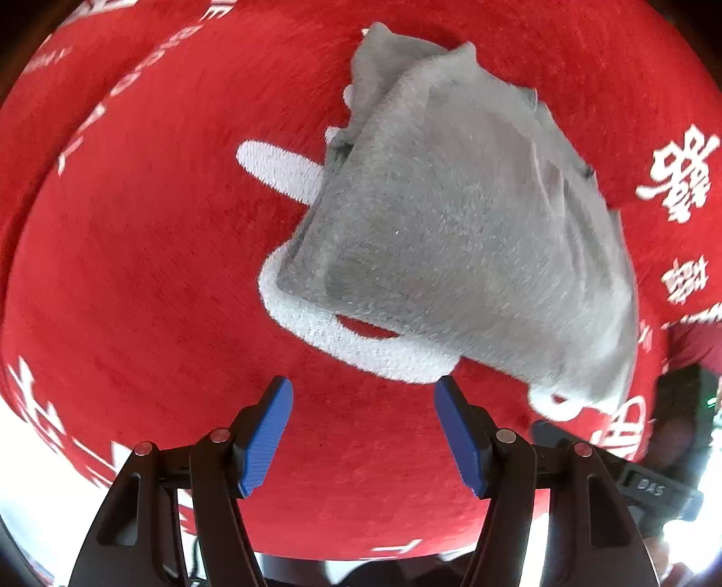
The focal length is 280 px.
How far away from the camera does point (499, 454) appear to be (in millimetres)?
66

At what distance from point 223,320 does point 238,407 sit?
42mm

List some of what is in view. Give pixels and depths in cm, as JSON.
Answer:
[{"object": "red cloth", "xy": [149, 253], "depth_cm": 10.5}]

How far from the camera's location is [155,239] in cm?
10.6

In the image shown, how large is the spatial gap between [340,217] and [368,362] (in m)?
0.074

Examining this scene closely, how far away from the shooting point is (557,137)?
0.681 ft

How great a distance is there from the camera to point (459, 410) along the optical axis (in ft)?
0.293

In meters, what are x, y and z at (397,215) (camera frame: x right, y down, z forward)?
(0.017, -0.047, 0.137)

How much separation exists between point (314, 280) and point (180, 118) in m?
0.135

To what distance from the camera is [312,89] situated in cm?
13.7

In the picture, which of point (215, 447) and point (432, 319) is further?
point (432, 319)

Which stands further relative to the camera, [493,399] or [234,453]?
[493,399]

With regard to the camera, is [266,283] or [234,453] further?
[266,283]

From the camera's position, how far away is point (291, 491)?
125mm

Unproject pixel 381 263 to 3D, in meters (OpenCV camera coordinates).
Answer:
(0.009, -0.022, 0.136)

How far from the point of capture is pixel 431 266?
144mm

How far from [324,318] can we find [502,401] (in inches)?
5.54

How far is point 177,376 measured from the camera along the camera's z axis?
0.107 m
